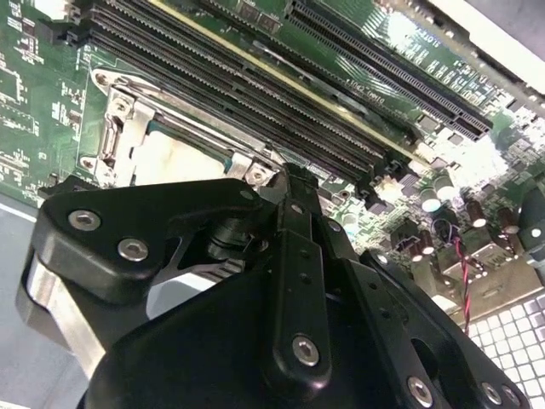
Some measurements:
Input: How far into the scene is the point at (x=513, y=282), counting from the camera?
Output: 15.9cm
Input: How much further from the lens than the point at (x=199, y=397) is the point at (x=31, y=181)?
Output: 15.0cm
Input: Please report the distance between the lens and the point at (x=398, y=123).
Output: 13.9cm
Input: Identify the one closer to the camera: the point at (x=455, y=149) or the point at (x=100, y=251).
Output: the point at (x=100, y=251)
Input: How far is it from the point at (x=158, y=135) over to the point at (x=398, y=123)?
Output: 10.7cm
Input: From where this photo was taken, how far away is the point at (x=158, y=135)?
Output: 15.7cm
